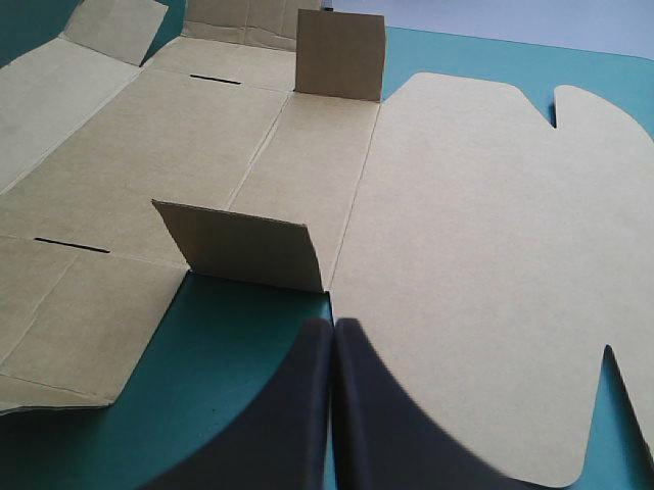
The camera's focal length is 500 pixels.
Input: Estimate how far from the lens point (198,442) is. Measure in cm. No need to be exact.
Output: 26
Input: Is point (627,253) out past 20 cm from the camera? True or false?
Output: True
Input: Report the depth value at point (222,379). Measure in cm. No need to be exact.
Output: 29
